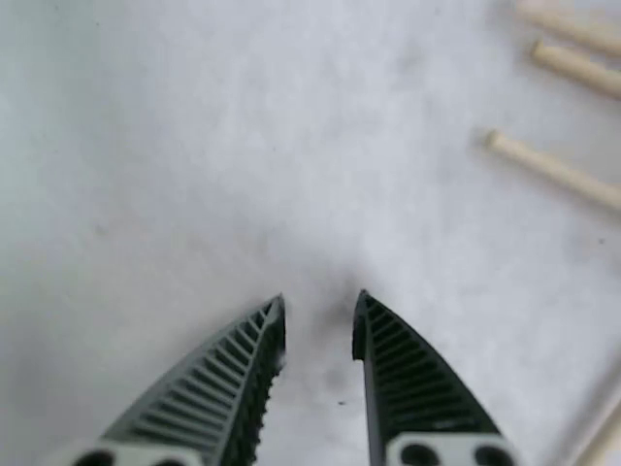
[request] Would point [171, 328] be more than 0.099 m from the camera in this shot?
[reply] yes
